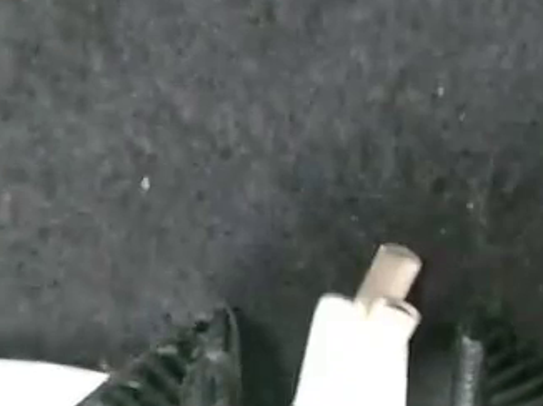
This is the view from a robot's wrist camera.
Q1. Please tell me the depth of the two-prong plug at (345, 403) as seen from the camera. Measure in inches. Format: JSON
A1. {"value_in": 4}

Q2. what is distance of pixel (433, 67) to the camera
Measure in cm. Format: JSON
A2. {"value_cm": 10}

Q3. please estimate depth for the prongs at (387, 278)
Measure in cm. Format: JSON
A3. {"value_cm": 11}

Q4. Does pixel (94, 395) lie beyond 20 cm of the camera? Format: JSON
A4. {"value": false}

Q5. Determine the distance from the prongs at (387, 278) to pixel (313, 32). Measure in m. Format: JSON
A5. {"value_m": 0.04}

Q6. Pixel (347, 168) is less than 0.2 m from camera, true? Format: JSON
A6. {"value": true}

